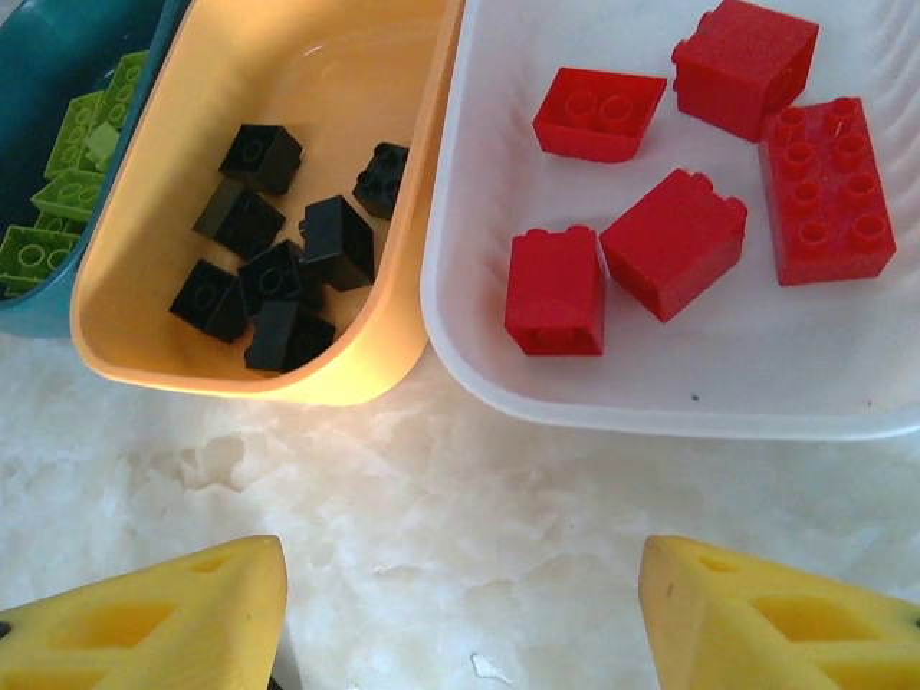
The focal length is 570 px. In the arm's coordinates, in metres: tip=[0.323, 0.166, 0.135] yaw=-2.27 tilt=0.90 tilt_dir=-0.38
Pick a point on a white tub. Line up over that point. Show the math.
White tub: at (805, 360)
Where the gripper would land: (589, 574)
Offset right in the image ≈ 0.082 m
Offset up in the image ≈ 0.069 m
Image right, in the arm's axes = (cos(yaw), sin(yaw)) = (cos(-2.27), sin(-2.27)) = (-0.644, -0.765)
Image up, in the arm's axes = (-sin(yaw), cos(yaw)) = (0.765, -0.644)
Move = offset right × image right + offset up × image up = 0.082 × (-0.644, -0.765) + 0.069 × (0.765, -0.644) = (0.000, -0.107) m
Target = tip + move = (0.323, 0.166) + (0.000, -0.107) = (0.323, 0.059) m
Length of the move = √(0.000² + (-0.107)²) = 0.107 m
Lined up before moving (within 0.02 m)? 0.107 ≥ 0.02, so no
